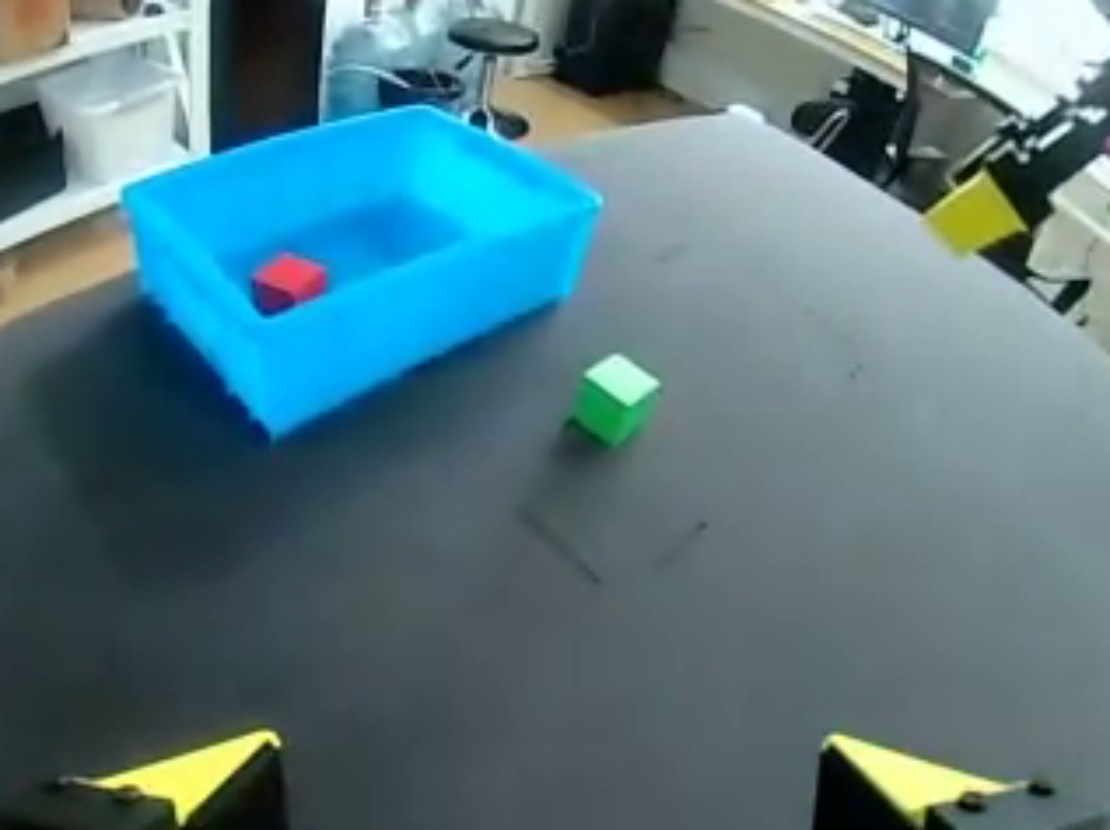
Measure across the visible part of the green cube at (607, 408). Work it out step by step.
True span ≈ 4.3 cm
Opposite edges: (588, 434), (639, 366)
Span in pixels = sqrt((639 - 588)^2 + (434 - 366)^2) = 85 px
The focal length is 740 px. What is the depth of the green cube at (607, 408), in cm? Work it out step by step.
Distance from the camera = focal length * true span / span in pixels = 740 * 4.3 / 85 = 37.4 cm
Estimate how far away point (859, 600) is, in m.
0.337
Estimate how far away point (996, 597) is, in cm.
35.7
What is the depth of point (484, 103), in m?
2.290
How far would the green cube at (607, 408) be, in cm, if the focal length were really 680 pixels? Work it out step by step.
Distance from the camera = focal length * true span / span in pixels = 680 * 4.3 / 85 = 34.4 cm
